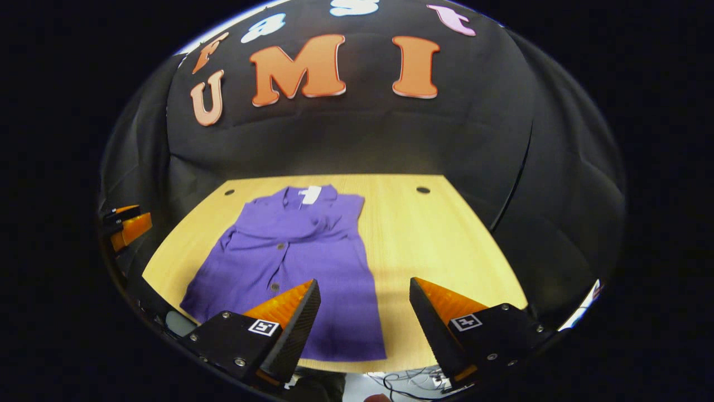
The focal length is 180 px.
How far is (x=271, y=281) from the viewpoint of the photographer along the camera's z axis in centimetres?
27.5

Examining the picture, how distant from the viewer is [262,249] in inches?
13.90

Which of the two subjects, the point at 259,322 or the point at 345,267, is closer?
the point at 259,322

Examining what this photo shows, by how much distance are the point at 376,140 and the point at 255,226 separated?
1.712 ft

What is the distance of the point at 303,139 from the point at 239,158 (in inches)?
13.61

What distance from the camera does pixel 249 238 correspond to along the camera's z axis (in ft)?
1.244

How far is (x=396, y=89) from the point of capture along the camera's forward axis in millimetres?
454

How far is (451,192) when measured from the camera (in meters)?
0.623

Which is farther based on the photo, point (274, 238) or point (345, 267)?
point (274, 238)

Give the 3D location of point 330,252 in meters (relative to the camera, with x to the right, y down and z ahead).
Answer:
(-0.059, 0.111, 0.364)

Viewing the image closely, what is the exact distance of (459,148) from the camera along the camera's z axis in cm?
61.3

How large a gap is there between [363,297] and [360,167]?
0.578m

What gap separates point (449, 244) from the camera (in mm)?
391

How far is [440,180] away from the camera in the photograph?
27.82 inches

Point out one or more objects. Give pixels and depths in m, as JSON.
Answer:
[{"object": "pale wooden bench", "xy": [435, 234], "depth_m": 0.425}, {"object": "purple buttoned cloth garment", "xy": [290, 263], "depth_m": 0.325}]

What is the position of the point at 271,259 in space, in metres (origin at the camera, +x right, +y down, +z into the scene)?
(-0.181, 0.127, 0.323)

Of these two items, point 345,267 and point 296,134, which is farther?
point 296,134

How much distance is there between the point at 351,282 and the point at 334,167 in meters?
0.549
